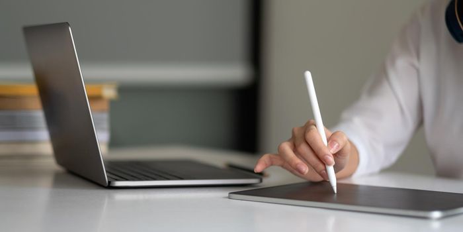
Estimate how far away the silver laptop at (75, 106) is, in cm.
140.1
